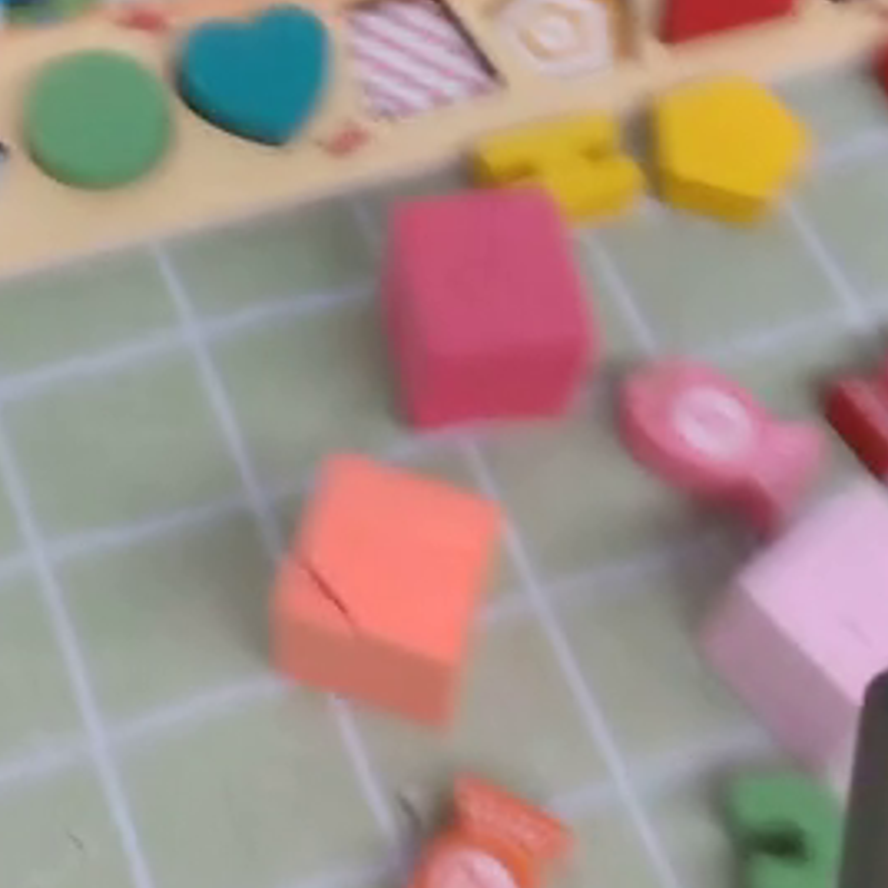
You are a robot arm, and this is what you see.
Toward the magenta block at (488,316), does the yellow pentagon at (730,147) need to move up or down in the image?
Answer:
Down
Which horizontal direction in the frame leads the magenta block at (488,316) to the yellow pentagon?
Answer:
Right
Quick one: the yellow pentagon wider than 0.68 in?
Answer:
Yes
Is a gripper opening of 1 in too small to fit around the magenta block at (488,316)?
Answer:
Yes
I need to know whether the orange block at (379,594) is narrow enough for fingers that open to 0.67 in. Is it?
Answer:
No
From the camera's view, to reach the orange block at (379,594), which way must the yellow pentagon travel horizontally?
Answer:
Left
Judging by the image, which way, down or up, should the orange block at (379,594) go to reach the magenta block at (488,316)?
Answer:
Up
